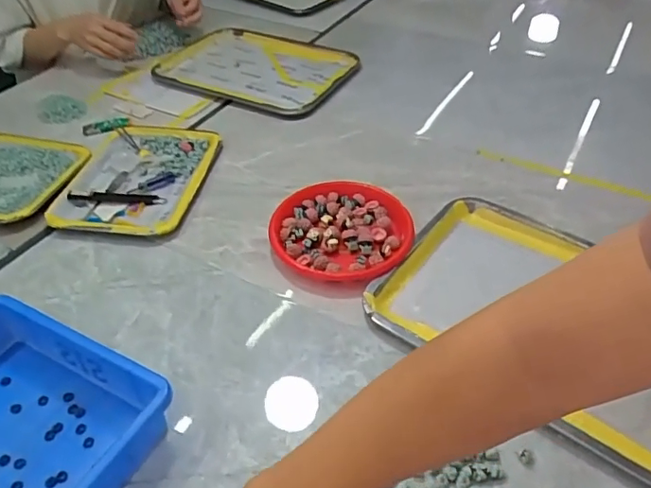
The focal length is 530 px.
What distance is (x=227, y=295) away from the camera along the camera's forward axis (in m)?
0.62

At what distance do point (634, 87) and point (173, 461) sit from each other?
3.643 feet

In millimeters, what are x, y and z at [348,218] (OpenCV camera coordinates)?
(30, -33, 692)

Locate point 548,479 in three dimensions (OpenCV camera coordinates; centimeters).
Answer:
(19.2, 20.3, 45.5)

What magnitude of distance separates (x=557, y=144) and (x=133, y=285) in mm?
885

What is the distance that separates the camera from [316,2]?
1.25 m

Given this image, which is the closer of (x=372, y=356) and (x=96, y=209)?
(x=372, y=356)

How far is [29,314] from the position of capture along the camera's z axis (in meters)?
0.53

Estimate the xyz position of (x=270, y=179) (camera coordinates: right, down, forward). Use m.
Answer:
(-0.082, -0.096, 0.780)

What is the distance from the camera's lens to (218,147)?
82.8 cm

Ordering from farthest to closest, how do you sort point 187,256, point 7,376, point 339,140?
point 339,140 > point 187,256 > point 7,376

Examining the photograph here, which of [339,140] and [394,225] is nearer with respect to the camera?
[394,225]

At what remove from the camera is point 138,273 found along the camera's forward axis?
2.140 feet

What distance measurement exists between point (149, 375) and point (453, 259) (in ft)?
1.22

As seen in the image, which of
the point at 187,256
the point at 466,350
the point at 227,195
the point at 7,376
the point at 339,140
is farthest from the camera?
the point at 339,140

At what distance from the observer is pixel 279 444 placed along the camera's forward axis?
19.37 inches

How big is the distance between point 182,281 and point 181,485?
0.25 m

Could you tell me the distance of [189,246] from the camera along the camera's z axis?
2.213 ft

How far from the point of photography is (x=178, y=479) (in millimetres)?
468

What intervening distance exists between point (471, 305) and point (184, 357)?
1.045 feet

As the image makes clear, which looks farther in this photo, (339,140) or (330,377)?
(339,140)

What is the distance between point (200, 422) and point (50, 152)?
1.746ft

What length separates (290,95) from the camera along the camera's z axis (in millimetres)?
947
